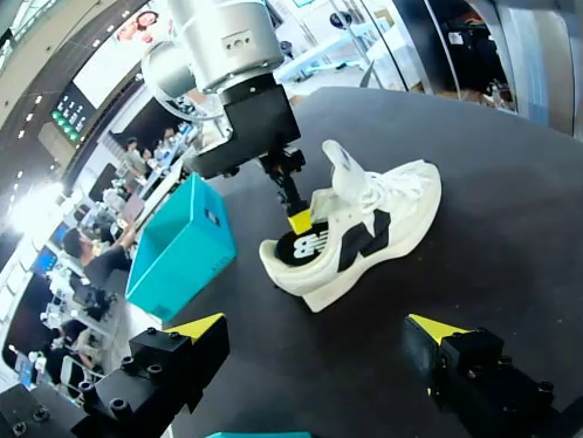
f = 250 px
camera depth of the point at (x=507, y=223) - 0.238 m
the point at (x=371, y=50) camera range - 1.813 m
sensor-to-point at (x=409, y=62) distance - 1.627 m
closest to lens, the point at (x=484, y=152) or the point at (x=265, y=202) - The point at (x=484, y=152)
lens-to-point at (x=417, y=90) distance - 1.795 m
